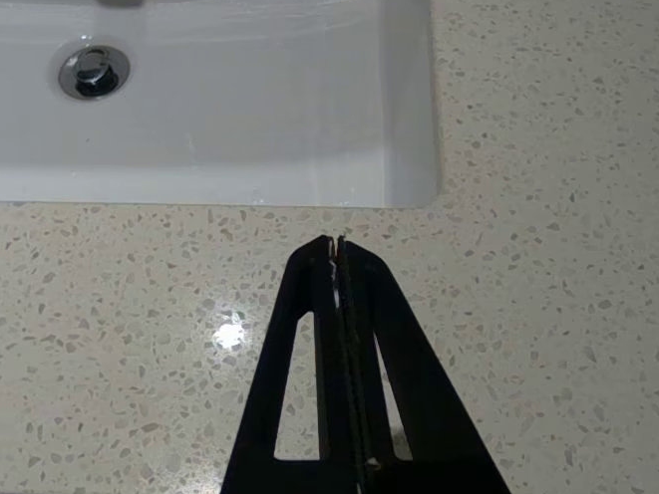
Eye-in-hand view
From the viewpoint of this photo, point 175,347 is 8.5in away.
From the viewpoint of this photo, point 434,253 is 9.3in away.
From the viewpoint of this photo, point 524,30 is 11.9in away.
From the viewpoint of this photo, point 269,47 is 19.2in away.
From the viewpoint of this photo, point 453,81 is 11.1in away.
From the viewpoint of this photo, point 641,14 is 12.0in away.
